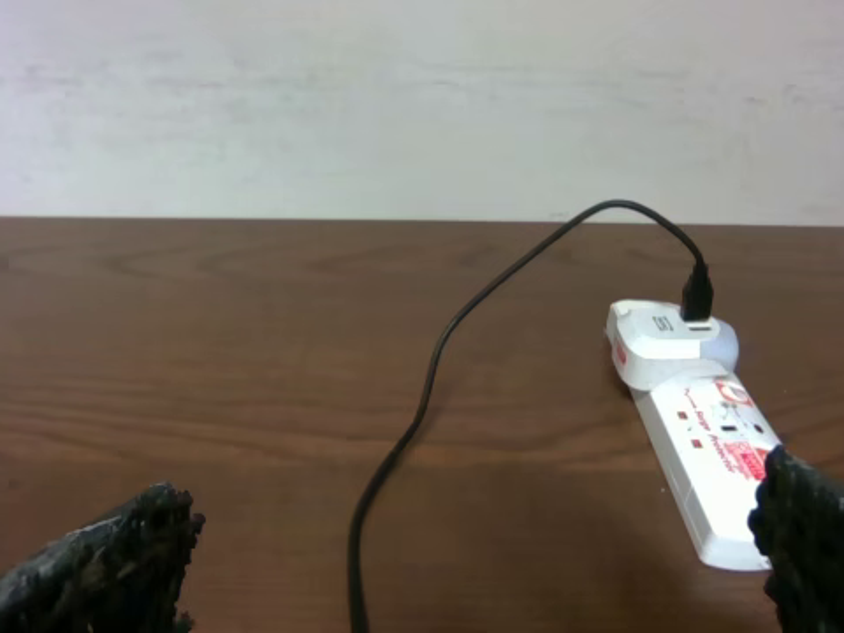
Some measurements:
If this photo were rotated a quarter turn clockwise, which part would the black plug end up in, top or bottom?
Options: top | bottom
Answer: bottom
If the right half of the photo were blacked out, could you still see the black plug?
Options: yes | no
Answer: no
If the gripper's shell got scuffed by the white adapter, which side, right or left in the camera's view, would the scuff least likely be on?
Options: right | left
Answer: left
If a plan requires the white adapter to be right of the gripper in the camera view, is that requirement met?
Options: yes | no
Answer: yes
